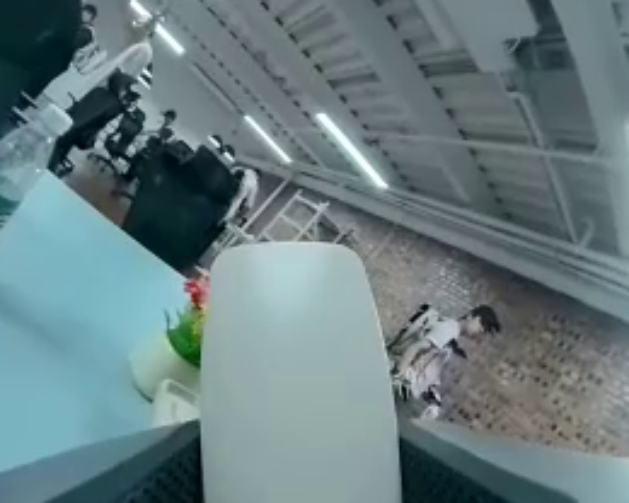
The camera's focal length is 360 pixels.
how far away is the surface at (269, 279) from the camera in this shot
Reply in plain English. In camera coordinates, the surface at (269, 279) has a depth of 4.0 inches.
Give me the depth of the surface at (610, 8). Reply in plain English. The camera depth at the surface at (610, 8) is 48.4 inches.
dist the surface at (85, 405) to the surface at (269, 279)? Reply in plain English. Measured in 3D, the distance from the surface at (85, 405) to the surface at (269, 279) is 15.1 inches.
